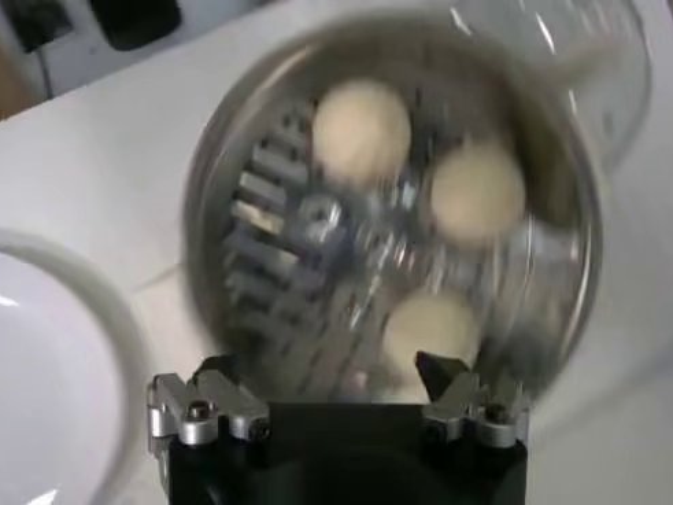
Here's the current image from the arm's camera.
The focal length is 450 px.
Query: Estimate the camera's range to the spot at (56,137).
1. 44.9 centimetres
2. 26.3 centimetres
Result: 1. 44.9 centimetres
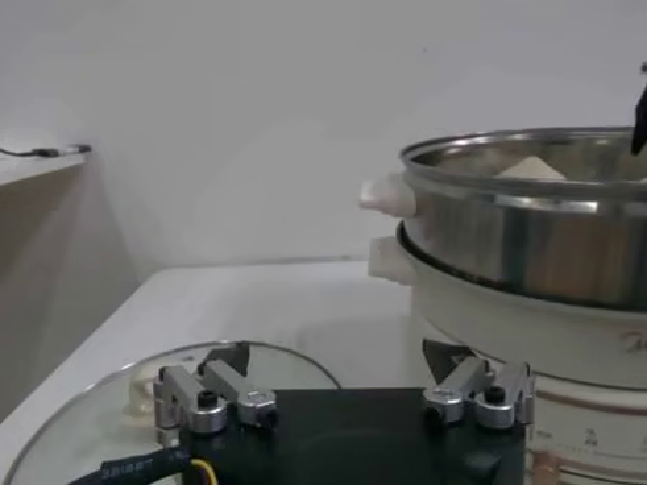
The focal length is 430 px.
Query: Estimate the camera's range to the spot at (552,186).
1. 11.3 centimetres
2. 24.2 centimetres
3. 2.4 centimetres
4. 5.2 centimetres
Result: 2. 24.2 centimetres
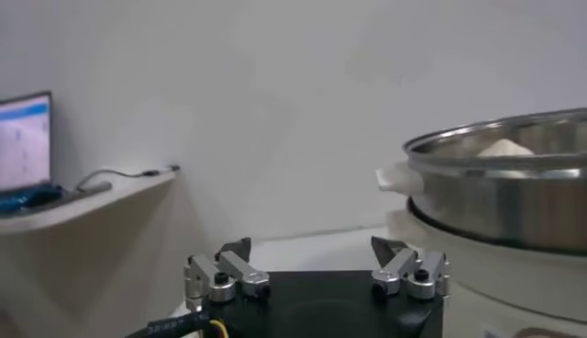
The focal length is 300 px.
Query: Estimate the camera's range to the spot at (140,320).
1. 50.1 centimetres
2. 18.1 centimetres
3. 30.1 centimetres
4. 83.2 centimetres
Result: 4. 83.2 centimetres
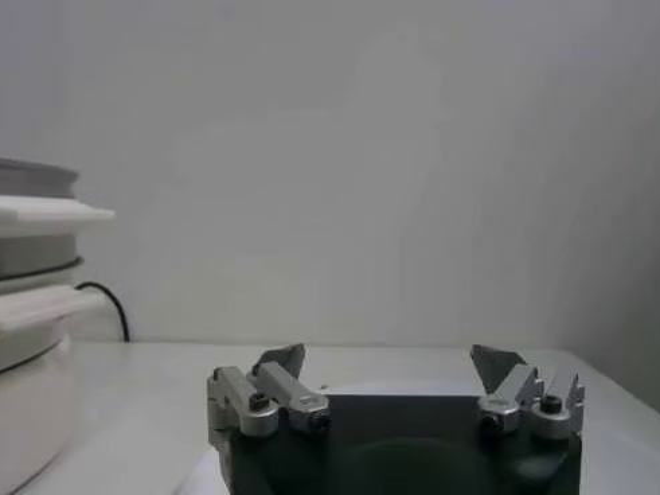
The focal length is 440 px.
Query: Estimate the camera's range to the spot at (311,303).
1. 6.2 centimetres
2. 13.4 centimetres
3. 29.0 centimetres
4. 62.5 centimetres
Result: 4. 62.5 centimetres
